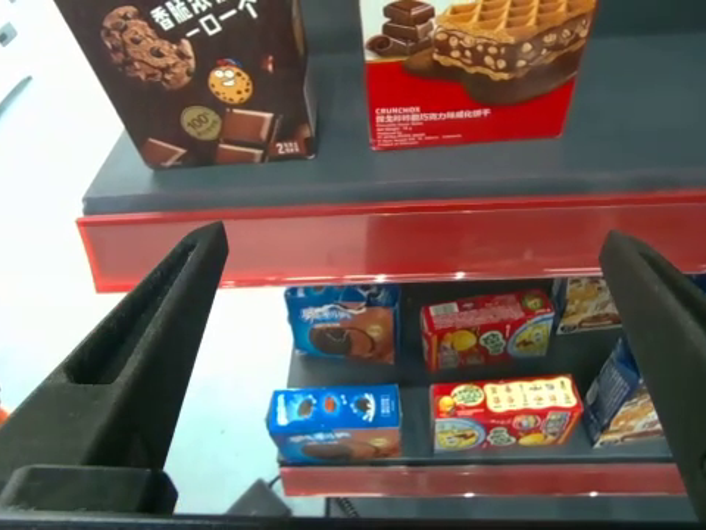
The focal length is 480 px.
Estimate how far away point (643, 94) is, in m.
0.26
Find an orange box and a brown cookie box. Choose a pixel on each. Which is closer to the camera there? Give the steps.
Orange box: pixel (514, 411), depth ~ 46.4 cm
Brown cookie box: pixel (158, 43), depth ~ 19.3 cm
Compare the depths: 19.3 < 46.4
Closer to the camera: brown cookie box
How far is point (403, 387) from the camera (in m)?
0.56
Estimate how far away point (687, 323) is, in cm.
9.3
